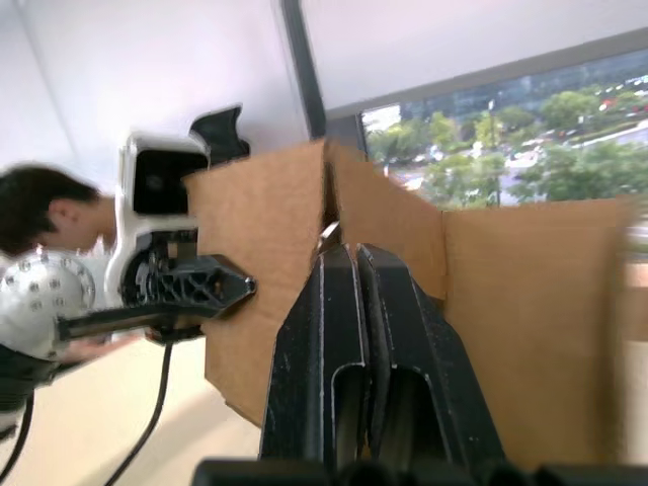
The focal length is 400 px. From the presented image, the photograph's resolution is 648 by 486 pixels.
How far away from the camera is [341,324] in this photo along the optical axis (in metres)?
0.07

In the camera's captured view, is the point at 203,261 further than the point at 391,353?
Yes

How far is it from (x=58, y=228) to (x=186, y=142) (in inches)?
33.95

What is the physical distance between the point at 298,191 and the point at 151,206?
13.2cm

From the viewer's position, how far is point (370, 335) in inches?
2.68

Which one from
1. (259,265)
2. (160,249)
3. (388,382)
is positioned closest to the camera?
(388,382)

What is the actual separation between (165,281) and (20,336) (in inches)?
5.04

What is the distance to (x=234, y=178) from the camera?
16.5 centimetres

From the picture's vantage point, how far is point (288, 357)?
6.4 cm

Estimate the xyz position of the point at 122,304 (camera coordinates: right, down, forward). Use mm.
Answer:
(-115, 36, 223)

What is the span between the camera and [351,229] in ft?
0.39

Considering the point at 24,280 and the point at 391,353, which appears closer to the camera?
the point at 391,353

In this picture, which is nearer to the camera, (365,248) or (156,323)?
(365,248)

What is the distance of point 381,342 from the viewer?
0.210ft

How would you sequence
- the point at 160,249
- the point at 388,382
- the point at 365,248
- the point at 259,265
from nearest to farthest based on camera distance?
the point at 388,382
the point at 365,248
the point at 259,265
the point at 160,249

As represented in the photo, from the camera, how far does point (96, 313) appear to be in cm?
18.5

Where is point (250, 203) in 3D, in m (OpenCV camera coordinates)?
(-0.028, -0.014, 0.151)

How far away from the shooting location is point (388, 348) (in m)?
0.06

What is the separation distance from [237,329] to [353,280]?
0.345ft

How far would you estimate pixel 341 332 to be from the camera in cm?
6.3

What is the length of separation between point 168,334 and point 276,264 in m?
0.10

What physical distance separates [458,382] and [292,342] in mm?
27

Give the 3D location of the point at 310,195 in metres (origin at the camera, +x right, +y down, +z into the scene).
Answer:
(-0.004, -0.013, 0.116)
